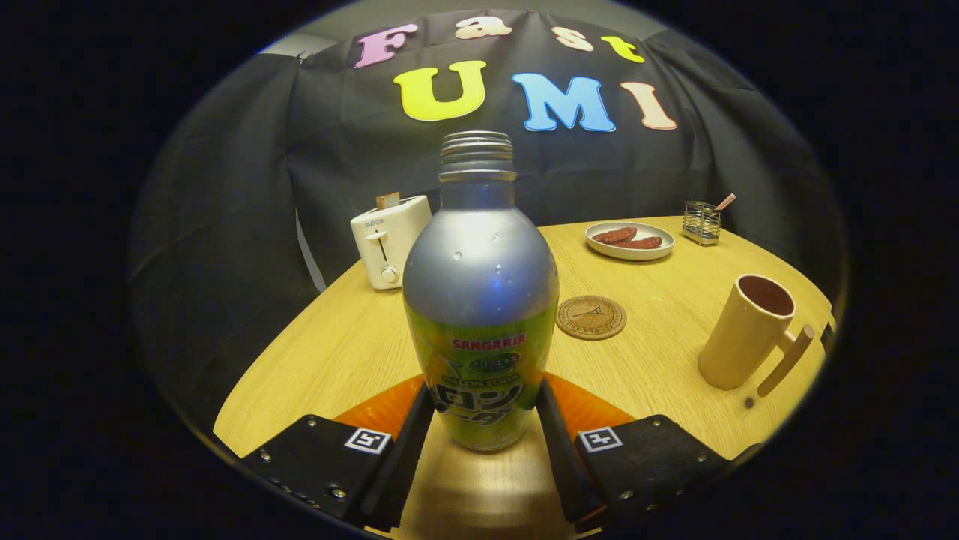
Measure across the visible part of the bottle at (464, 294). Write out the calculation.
Real span ~ 5.9 cm
Edge pixels: (406, 309), (557, 271)
Span in pixels = sqrt((557 - 406)**2 + (309 - 271)**2) = 156 px
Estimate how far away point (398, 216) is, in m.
0.381
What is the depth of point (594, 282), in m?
0.366
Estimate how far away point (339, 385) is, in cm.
22.9
